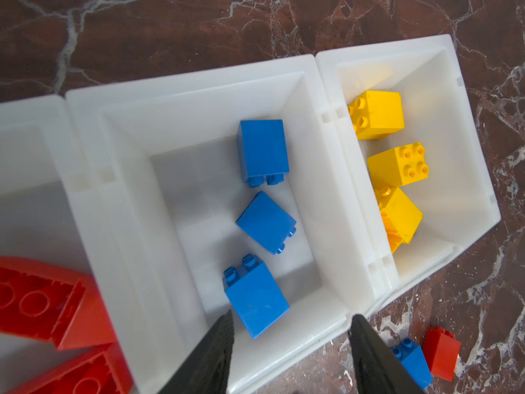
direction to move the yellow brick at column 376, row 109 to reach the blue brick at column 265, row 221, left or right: left
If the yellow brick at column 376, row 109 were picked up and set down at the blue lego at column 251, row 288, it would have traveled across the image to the left.
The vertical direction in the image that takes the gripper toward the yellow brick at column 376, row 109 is up.
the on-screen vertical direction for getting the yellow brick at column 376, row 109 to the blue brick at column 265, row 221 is down
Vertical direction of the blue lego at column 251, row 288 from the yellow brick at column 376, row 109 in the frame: down
